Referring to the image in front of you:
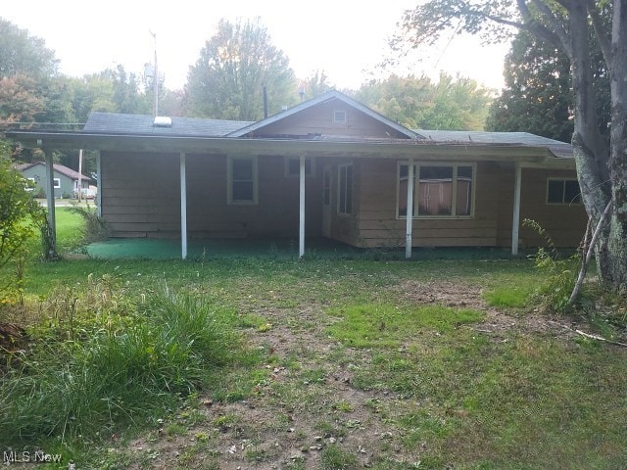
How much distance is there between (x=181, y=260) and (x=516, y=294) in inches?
243

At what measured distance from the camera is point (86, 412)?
328 cm

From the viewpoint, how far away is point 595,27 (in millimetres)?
7637

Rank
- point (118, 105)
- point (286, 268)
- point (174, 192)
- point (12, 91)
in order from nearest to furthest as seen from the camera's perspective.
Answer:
point (286, 268)
point (174, 192)
point (12, 91)
point (118, 105)

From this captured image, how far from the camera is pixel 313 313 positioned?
6.22 m

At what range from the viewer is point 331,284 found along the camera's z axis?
806 centimetres

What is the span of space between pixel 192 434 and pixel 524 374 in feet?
9.14

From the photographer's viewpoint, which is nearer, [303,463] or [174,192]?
[303,463]

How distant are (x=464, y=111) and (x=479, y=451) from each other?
42.4 m

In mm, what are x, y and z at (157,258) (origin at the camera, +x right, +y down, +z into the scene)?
(-3189, 470, 10258)

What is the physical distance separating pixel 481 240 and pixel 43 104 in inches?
1649

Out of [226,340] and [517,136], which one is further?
[517,136]

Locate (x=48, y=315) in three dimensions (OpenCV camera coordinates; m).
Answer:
(-2.39, 0.73, 4.54)

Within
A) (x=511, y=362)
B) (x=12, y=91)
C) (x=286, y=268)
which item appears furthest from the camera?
(x=12, y=91)

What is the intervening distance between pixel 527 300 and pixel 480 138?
30.1 feet

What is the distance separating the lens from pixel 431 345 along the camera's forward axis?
5.02m

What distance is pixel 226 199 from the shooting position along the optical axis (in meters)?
14.0

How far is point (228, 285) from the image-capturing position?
7.80 meters

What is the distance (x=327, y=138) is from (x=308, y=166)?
209cm

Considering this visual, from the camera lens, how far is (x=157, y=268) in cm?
902

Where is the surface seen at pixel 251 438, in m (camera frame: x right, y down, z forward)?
(-0.40, 1.30, 3.21)

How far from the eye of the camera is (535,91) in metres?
24.9

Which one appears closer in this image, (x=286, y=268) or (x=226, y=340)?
(x=226, y=340)
